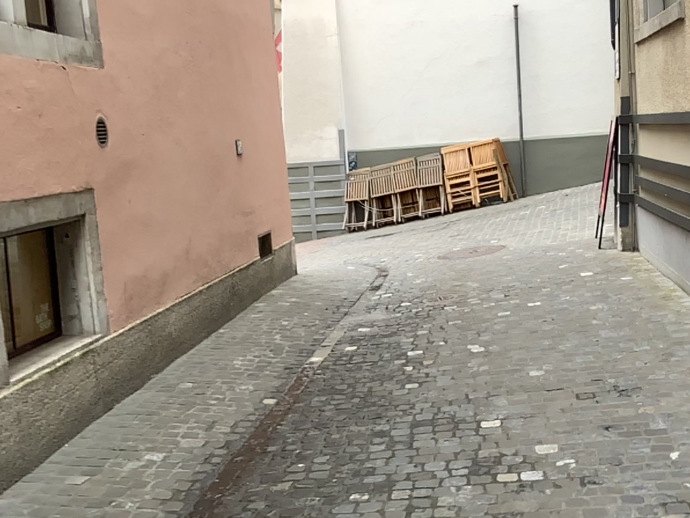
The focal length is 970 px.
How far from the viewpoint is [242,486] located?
4163 mm

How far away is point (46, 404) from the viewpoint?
4.62 meters

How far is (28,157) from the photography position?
451 cm

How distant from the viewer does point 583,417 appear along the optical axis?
4.45 metres

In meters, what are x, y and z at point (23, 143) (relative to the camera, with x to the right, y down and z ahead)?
(-1.44, -0.52, 4.48)

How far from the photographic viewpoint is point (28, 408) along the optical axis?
4442 millimetres

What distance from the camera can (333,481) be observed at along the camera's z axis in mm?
4084

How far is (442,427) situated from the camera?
4.61m

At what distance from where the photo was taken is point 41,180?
461 centimetres

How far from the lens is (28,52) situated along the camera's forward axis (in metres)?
4.65
